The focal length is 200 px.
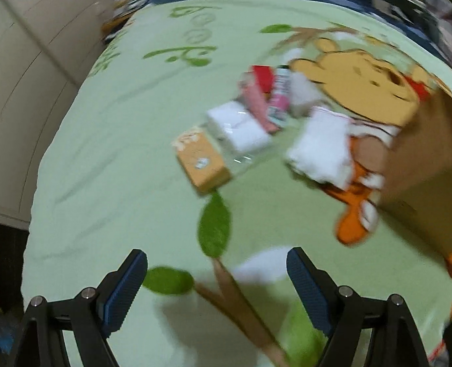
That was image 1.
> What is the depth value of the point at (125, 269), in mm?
81 millimetres.
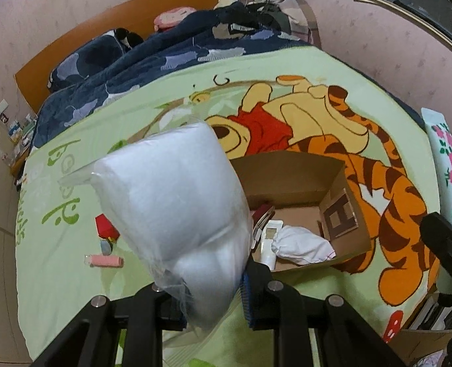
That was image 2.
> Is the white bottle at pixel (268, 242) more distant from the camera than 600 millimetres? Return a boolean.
False
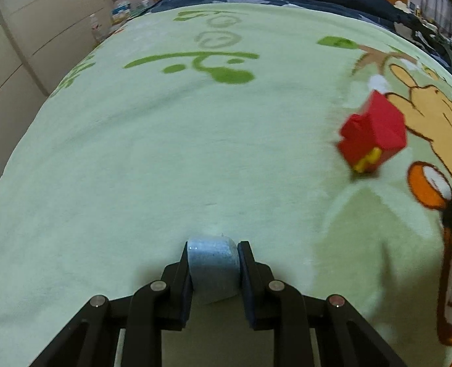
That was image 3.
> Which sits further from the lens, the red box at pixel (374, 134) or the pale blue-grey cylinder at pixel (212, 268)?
The red box.
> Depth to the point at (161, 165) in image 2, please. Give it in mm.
69 millimetres.
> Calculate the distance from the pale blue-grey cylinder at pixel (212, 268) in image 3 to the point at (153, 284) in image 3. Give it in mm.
29 millimetres.
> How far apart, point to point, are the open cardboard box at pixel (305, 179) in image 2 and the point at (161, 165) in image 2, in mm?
308 millimetres.
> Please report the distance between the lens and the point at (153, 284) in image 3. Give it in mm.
72 millimetres.
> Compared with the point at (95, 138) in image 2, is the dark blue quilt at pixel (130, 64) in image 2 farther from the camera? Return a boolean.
True
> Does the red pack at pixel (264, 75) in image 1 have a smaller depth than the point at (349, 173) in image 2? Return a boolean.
True
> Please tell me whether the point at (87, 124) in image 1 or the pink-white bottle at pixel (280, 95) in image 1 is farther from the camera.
The point at (87, 124) in image 1.
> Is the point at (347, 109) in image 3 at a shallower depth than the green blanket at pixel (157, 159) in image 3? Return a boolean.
False
